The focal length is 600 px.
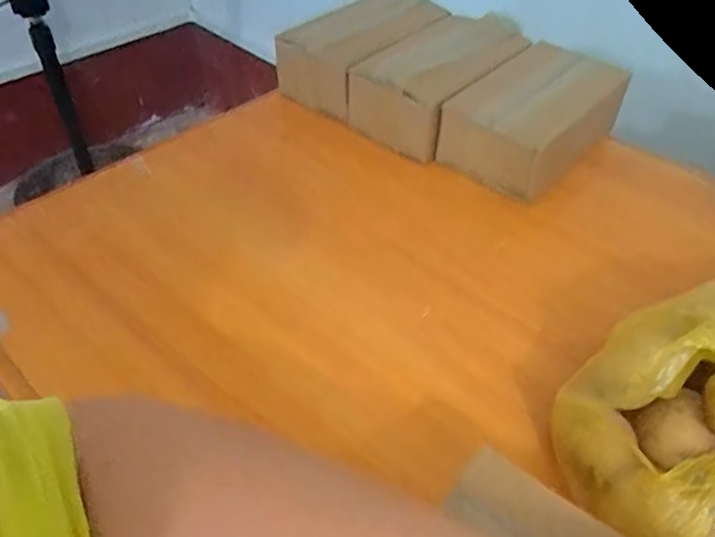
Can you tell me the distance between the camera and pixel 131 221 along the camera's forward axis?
2.128ft

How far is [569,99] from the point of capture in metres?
0.63

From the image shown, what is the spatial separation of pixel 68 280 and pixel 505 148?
1.502 ft

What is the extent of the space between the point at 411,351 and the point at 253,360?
122 mm

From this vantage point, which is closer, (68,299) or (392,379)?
(392,379)

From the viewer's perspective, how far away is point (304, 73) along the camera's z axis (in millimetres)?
699

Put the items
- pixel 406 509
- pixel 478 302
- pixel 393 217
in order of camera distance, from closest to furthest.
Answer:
pixel 406 509, pixel 478 302, pixel 393 217

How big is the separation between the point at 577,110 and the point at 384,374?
14.08 inches

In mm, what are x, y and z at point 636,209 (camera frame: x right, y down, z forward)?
(280, -59, 608)

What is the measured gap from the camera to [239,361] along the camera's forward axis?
46.6 cm

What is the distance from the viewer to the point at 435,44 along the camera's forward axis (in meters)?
0.71

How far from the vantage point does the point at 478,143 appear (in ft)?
1.94

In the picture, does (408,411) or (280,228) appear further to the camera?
(280,228)

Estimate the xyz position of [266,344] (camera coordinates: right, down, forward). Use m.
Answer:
(-0.070, 0.059, 0.469)

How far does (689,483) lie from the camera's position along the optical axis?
0.31m

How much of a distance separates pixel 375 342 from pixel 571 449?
16.1 cm

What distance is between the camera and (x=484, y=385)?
0.45 metres

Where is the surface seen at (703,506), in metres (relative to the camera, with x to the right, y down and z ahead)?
(0.178, 0.123, 0.312)

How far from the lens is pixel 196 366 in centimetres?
47.9

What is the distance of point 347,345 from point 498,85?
358 mm

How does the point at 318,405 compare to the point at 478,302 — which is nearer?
the point at 318,405

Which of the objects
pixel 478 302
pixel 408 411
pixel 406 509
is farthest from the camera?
pixel 478 302

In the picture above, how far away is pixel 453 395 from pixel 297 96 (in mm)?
435
